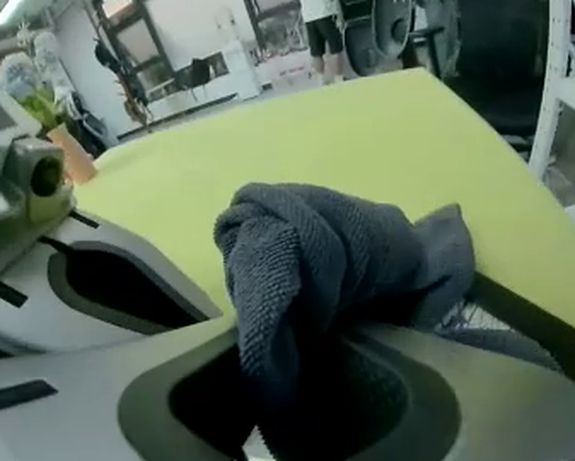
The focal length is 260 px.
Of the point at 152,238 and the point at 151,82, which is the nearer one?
the point at 152,238

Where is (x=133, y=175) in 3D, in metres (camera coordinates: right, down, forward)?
(-0.277, -0.092, 0.419)

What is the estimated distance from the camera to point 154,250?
0.14 metres

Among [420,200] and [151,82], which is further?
[151,82]

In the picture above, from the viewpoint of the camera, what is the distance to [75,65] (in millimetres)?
3125

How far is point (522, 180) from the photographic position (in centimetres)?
15.8

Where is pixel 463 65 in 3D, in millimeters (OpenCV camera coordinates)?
(893, -797, 976)

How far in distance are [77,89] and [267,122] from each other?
527.7 cm

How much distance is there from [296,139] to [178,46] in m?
4.43

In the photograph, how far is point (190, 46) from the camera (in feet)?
10.81

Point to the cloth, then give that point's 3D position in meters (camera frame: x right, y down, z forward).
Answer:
[326, 253], at (0.012, 0.007, 0.080)

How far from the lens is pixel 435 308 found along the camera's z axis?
4.78 inches

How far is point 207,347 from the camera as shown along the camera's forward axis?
0.07 metres

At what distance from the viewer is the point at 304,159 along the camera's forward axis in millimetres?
285

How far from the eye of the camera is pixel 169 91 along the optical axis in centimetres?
365.6

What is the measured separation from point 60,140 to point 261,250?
0.60 meters

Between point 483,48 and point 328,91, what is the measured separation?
1146 millimetres

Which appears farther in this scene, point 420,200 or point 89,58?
point 89,58
